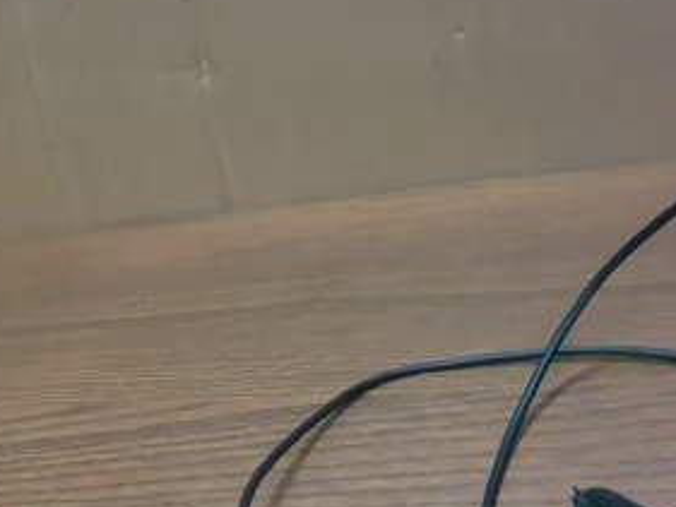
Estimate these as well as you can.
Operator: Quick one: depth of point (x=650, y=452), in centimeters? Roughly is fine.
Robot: roughly 36 cm
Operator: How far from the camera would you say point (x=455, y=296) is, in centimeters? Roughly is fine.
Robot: roughly 49 cm
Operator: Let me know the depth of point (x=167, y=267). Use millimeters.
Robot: roughly 584 mm
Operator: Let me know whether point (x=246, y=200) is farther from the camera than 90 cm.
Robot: no
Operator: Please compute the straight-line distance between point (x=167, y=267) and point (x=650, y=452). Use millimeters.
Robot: roughly 350 mm
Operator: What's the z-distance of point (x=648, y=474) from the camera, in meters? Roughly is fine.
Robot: roughly 0.35 m
